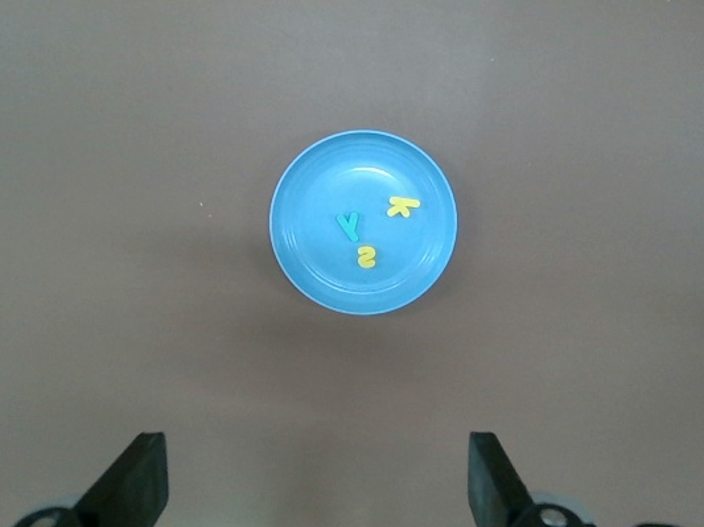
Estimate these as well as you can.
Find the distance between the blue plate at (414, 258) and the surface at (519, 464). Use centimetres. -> approx. 29.3 centimetres
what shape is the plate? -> the plate is round.
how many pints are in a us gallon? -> 8 pints
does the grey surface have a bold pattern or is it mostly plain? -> it's mostly plain, with a few tiny pale specks.
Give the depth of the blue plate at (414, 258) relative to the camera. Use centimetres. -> approx. 56.7 centimetres
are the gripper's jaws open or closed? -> open, spread wide apart
